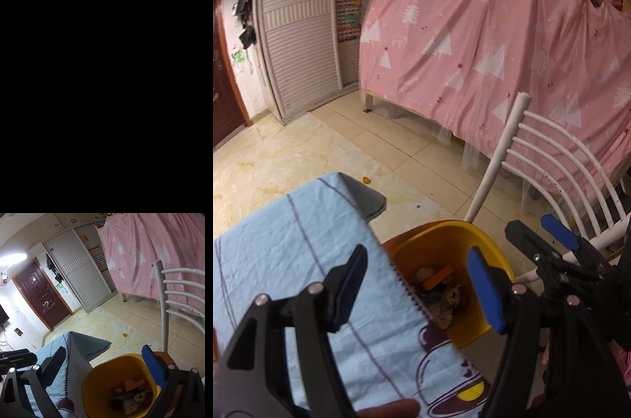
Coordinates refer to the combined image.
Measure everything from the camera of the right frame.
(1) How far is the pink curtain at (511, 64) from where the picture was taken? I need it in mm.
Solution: Approx. 762 mm.
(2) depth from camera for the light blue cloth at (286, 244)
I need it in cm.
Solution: Approx. 20.9 cm.
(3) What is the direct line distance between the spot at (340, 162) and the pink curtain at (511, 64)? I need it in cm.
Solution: Approx. 126.1 cm.
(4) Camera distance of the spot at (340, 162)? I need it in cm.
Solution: Approx. 130.4 cm.
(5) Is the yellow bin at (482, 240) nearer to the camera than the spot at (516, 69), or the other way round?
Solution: The yellow bin at (482, 240).
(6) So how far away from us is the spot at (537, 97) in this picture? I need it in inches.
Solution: Approx. 32.3 in.
